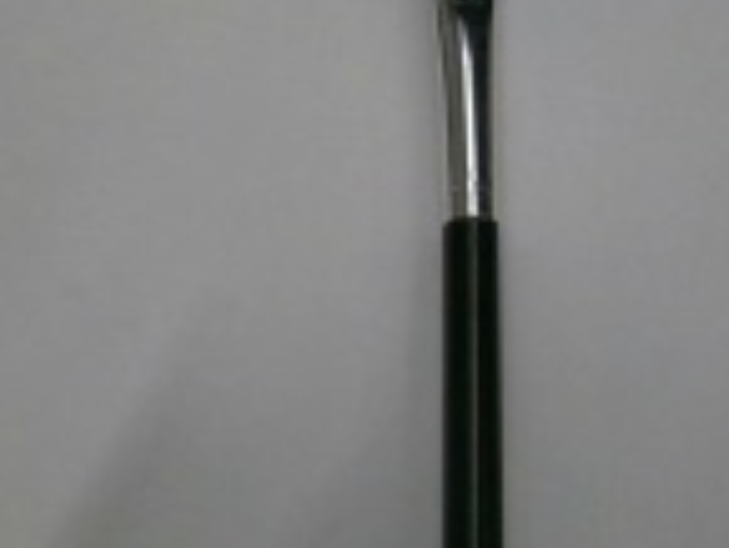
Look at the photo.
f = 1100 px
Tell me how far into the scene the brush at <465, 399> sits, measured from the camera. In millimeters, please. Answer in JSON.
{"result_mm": 143}
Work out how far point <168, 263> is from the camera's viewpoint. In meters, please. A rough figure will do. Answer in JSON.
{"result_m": 0.15}
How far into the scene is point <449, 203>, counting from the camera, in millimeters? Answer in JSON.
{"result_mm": 155}
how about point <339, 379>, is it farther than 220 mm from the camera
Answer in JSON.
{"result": false}
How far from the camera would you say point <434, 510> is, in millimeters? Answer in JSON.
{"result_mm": 141}
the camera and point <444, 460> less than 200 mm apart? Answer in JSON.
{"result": true}
